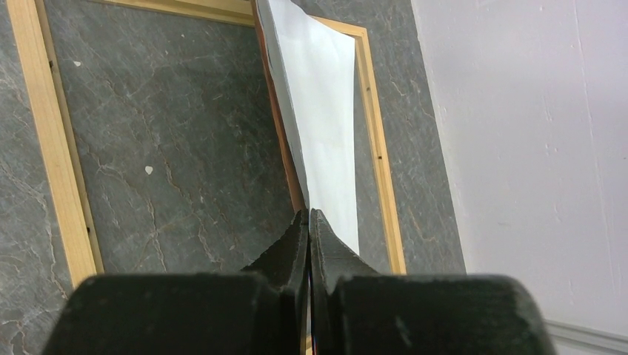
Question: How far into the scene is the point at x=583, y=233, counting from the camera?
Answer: approx. 546 mm

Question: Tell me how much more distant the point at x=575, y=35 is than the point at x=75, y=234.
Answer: approx. 252 mm

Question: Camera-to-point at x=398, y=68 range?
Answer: approx. 570 mm

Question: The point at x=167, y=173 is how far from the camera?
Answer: approx. 292 mm

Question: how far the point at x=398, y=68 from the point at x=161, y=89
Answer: approx. 419 mm

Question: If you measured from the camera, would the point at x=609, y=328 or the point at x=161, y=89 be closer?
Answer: the point at x=161, y=89

